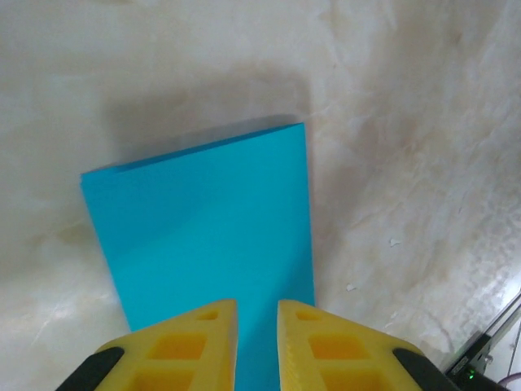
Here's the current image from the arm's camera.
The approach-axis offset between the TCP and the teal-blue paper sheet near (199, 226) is 3.9 cm.
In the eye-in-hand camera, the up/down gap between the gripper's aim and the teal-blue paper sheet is 0.7 cm up.
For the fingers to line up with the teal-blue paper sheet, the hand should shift 2.3 cm to the left.
